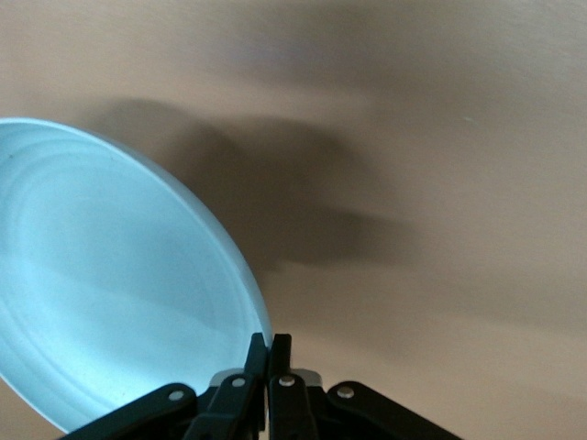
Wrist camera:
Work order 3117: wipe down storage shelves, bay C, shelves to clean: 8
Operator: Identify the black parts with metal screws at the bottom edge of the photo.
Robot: The gripper's fingers
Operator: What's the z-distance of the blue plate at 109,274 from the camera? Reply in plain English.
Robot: The estimated depth of the blue plate at 109,274 from the camera is 7.8 inches.
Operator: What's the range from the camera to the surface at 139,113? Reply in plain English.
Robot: The picture puts the surface at 139,113 at a depth of 8.4 inches.
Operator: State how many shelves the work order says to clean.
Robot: 8 shelves
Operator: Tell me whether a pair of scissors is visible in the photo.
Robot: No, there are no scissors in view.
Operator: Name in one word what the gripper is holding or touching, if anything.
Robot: Plate
